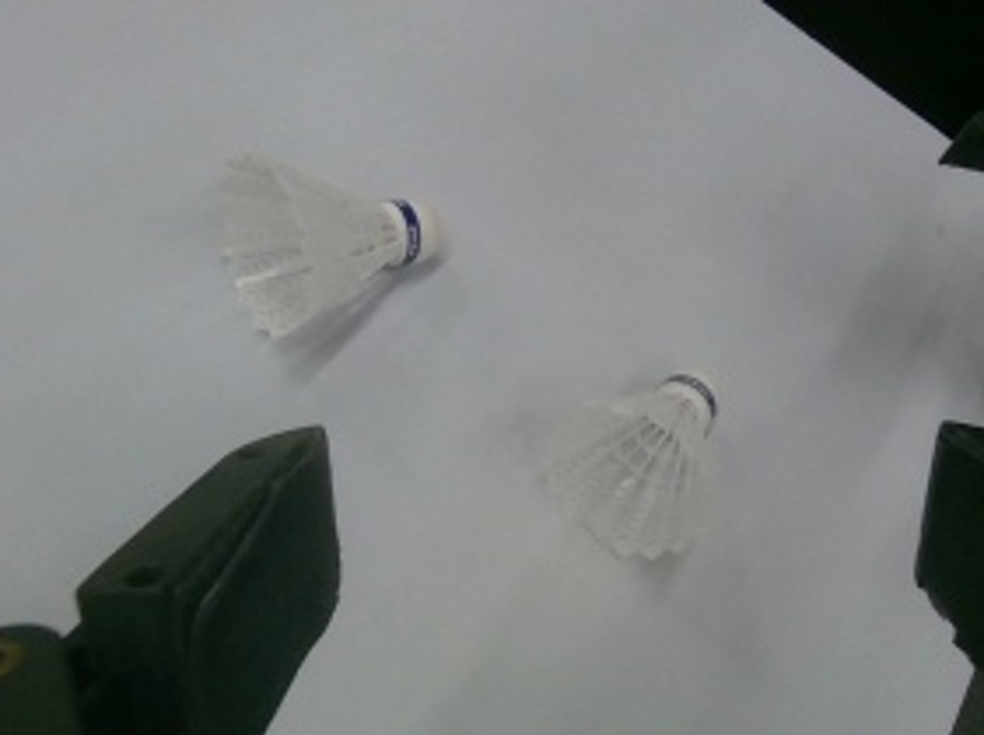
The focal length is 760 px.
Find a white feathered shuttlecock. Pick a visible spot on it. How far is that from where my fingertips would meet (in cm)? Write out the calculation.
Where the fingertips would meet: pixel (619, 470), depth ≈ 11.4 cm
White feathered shuttlecock: pixel (313, 236), depth ≈ 25.2 cm
Ahead = object depth - fingertip depth = 25.2 - 11.4 = 13.8 cm
Right of the fingertips ≈ -9.0 cm
Down from the fingertips ≈ -6.9 cm
Distance = sqrt(ahead^2 + right^2 + down^2) = sqrt(13.8^2 + (-9.0)^2 + (-6.9)^2) = 17.9 cm
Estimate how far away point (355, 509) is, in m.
0.267
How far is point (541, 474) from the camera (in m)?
0.294
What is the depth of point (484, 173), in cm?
35.4
